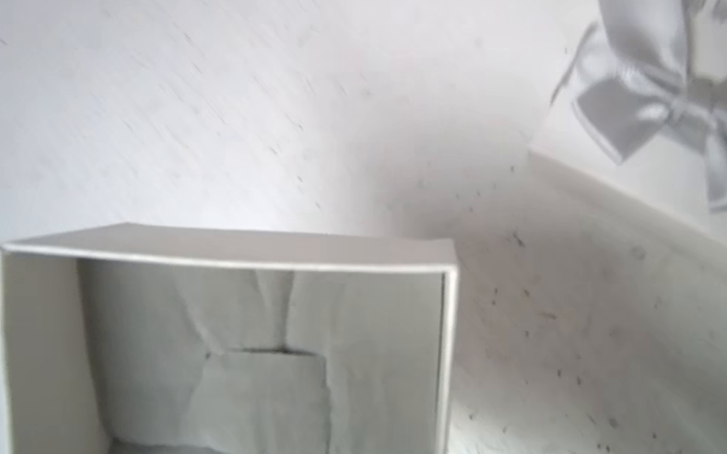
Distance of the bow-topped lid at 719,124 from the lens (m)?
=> The camera is 0.12 m from the bow-topped lid at 719,124.
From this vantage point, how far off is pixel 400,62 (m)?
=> Close to 0.18 m.
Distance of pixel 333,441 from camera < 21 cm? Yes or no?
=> yes
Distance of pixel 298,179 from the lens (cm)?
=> I'd estimate 19 cm.
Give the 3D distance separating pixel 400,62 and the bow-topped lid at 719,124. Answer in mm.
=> approx 104 mm
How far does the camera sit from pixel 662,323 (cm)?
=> Looks like 14 cm.
